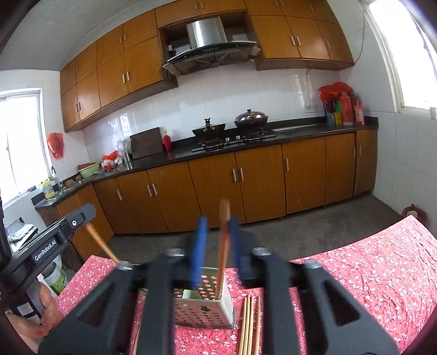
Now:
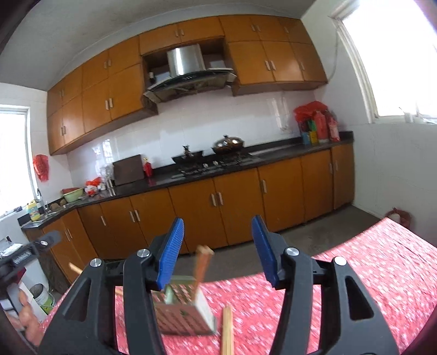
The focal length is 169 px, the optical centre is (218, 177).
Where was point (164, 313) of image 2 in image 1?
[181, 307]
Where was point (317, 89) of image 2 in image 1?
[343, 70]
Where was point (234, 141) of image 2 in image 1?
[257, 116]
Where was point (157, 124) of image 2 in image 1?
[177, 97]
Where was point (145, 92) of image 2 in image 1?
[164, 64]
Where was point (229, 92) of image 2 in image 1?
[253, 66]
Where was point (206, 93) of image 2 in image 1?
[229, 66]
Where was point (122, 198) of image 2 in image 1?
[139, 172]
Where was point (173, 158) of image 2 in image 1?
[194, 131]
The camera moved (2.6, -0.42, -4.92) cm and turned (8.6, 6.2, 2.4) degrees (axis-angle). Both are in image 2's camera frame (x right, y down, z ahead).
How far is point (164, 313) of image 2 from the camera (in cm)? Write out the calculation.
Match in image 1: (181, 307)
Lens distortion: too large to triangulate
Depth by eye ≈ 21.2 cm
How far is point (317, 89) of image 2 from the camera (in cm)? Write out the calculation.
Match in image 1: (343, 70)
Lens distortion: too large to triangulate
Depth by eye ≈ 170.0 cm
